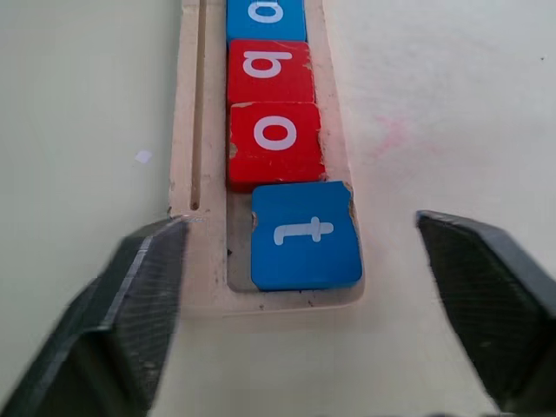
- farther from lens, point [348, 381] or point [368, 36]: point [368, 36]
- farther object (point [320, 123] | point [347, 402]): point [320, 123]
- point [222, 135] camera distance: 122 millimetres
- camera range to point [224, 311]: 100 millimetres
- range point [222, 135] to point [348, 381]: 88 millimetres
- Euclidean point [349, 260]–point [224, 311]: 39 millimetres
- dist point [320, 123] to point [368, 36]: 63 millimetres
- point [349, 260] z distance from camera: 97 millimetres
